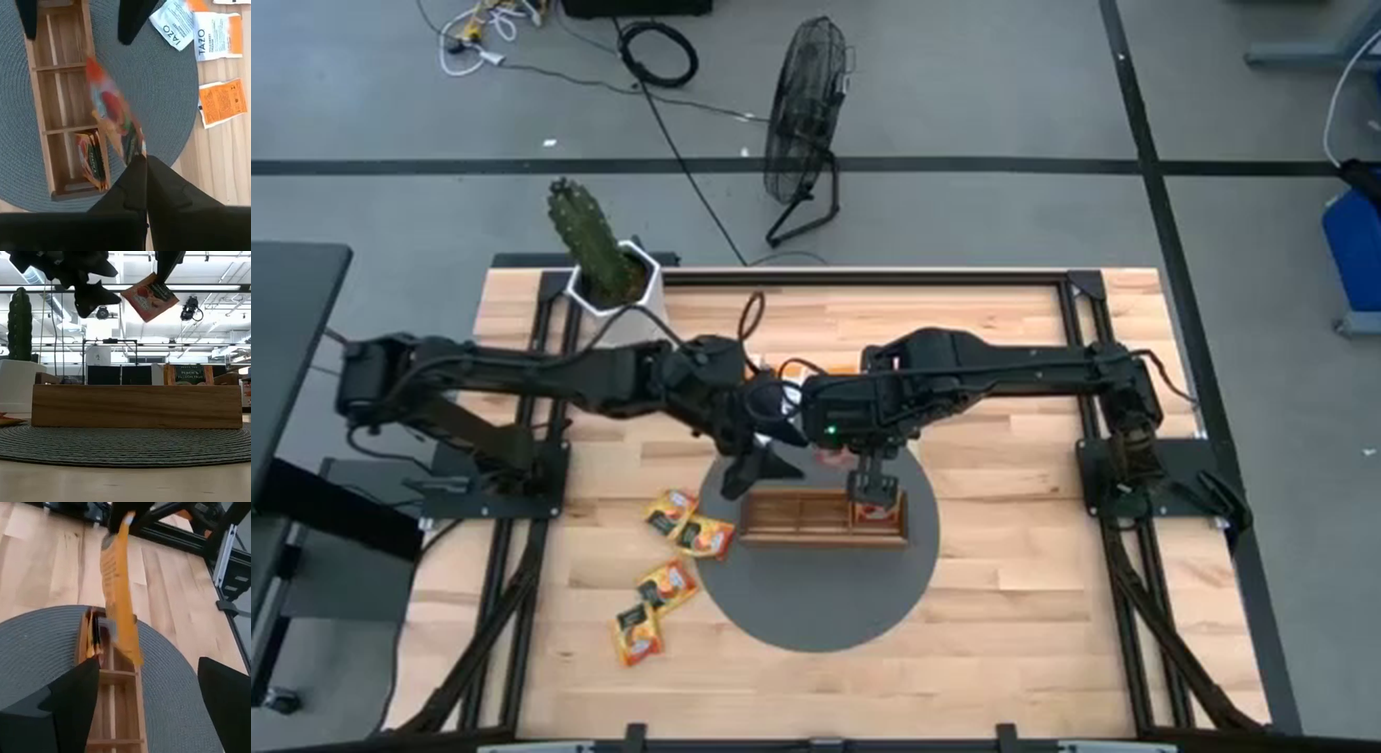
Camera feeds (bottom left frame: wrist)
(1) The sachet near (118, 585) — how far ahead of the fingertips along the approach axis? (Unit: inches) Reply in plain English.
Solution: The approach depth from the fingertips to the sachet near (118, 585) is about 0.9 in.
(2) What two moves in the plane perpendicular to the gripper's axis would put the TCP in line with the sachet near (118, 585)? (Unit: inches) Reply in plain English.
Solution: Centering the claw on the sachet near (118, 585) means moving it 0.6 in left and 1.4 in up.
